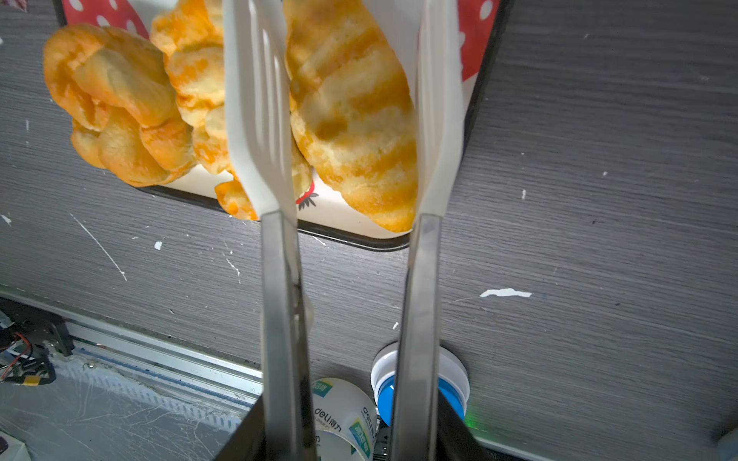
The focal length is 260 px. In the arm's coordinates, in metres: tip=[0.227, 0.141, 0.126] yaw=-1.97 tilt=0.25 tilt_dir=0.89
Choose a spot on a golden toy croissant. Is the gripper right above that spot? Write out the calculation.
Golden toy croissant: at (351, 120)
Spot straight below the gripper: (383, 253)
Offset right in the image ≈ -0.014 m
Offset up in the image ≈ 0.082 m
Image right, in the arm's axes = (cos(yaw), sin(yaw)) = (cos(-1.97), sin(-1.97)) = (-0.389, -0.921)
Image up, in the arm's axes = (-sin(yaw), cos(yaw)) = (0.921, -0.389)
Move = offset right × image right + offset up × image up = -0.014 × (-0.389, -0.921) + 0.082 × (0.921, -0.389) = (0.081, -0.019) m
New position = tip + move = (0.227, 0.141) + (0.081, -0.019) = (0.308, 0.122) m
Length of the move = √(0.081² + (-0.019)²) = 0.083 m
Lined up (within 0.02 m)? 0.083 ≥ 0.02, so no
